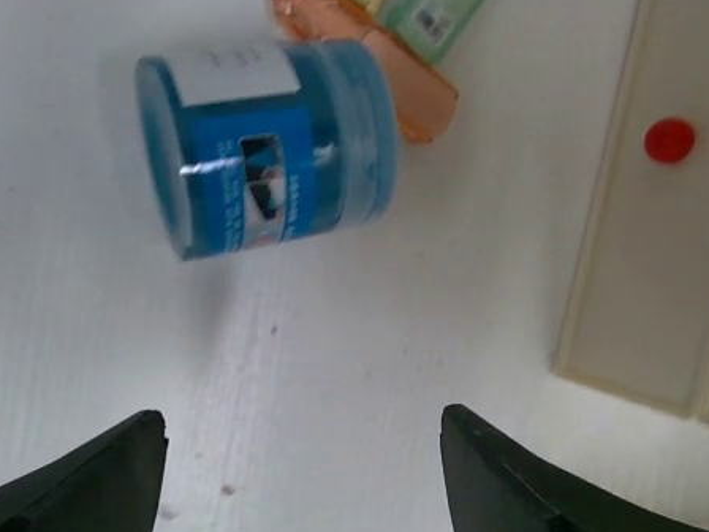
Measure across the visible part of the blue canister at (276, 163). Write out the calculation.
Physical span ≈ 5.9 cm
Edges: (255, 44), (290, 238)
Span in the image = sqrt((290 - 255)^2 + (238 - 44)^2) = 197 px
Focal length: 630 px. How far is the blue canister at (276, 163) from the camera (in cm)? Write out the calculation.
Distance from the camera = focal length * physical span / span in the image = 630 * 5.9 / 197 = 18.9 cm
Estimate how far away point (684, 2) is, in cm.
27.0
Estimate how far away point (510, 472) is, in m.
0.100
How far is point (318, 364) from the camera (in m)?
0.267
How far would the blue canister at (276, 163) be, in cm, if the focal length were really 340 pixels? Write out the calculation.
Distance from the camera = focal length * physical span / span in the image = 340 * 5.9 / 197 = 10.2 cm
